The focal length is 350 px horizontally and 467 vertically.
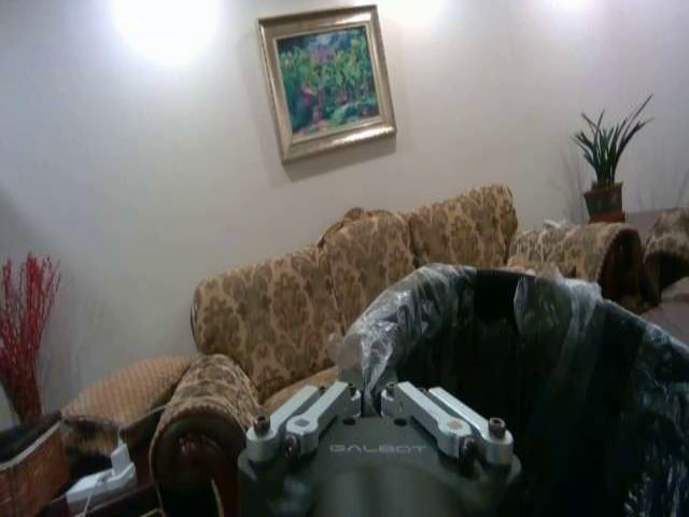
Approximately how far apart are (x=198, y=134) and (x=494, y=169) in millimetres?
2089

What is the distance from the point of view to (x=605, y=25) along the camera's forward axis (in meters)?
2.983

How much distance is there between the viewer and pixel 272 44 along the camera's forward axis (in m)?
2.160

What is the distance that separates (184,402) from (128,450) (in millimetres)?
335

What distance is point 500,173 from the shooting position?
2.681m

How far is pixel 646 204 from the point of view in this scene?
312.7 cm

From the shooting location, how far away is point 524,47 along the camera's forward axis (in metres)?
2.745

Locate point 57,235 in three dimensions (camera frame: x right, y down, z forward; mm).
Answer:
(-1549, -102, 1852)

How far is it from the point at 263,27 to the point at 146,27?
2.124 feet

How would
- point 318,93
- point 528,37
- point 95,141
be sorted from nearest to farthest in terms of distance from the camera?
point 95,141 → point 318,93 → point 528,37

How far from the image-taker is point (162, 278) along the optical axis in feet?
6.540

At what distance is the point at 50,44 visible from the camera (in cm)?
184.8

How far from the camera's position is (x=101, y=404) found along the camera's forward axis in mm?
1514

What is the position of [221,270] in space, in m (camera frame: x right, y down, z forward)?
(-0.760, 0.043, 2.087)

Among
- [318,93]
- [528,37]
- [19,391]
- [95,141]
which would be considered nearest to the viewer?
[19,391]

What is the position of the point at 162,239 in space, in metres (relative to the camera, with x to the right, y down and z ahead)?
(-1.068, -0.093, 1.998)

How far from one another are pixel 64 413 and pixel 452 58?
2758 millimetres

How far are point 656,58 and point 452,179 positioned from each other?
2.294 metres

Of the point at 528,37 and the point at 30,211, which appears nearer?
the point at 30,211

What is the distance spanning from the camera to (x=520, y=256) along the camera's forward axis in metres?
2.122

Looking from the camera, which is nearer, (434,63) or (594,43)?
(434,63)

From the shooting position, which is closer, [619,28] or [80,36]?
[80,36]

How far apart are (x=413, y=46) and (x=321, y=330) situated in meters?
1.638
